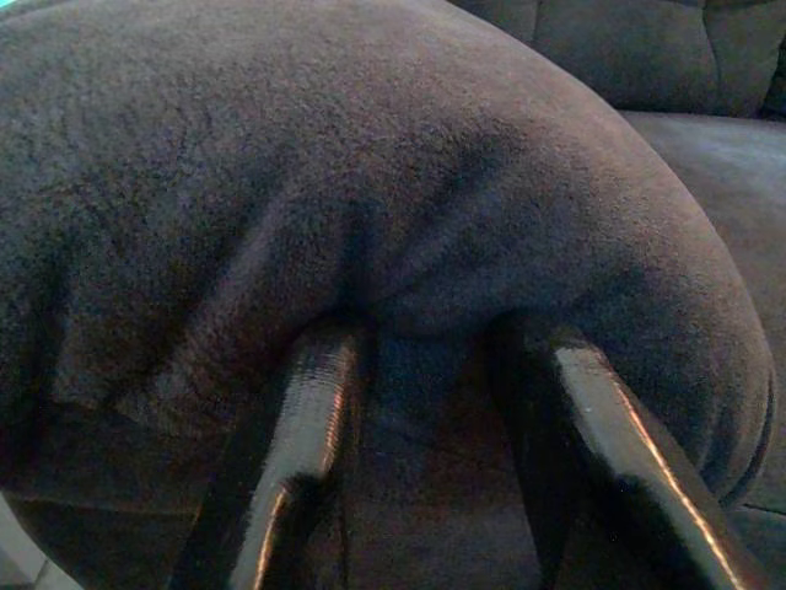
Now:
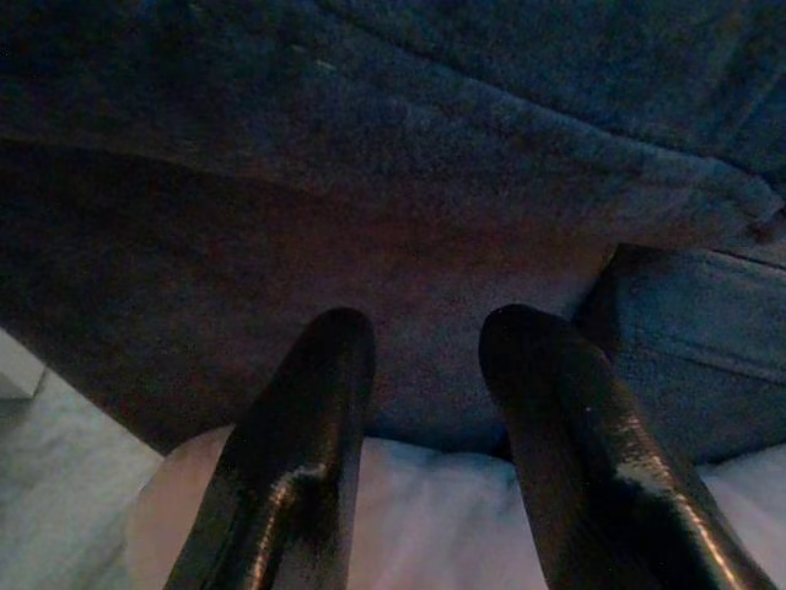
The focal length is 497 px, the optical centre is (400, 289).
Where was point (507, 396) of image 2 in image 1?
on the gripper
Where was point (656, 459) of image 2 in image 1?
on the gripper
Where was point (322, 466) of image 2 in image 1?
on the gripper
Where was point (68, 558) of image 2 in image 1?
out of view
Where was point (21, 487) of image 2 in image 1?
out of view
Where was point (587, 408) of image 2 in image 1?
on the gripper
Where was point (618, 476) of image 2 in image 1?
on the gripper
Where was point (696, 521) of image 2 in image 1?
on the gripper
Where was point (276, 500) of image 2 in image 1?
on the gripper
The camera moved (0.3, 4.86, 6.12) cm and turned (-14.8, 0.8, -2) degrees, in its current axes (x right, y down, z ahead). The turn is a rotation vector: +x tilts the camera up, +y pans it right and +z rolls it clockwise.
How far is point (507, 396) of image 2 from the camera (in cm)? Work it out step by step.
Same point in image 1: it moves with the camera, so can't triangulate
Depth ≈ 9.2 cm
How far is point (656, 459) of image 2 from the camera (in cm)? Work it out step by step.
Same point in image 1: it moves with the camera, so can't triangulate
Depth ≈ 5.8 cm
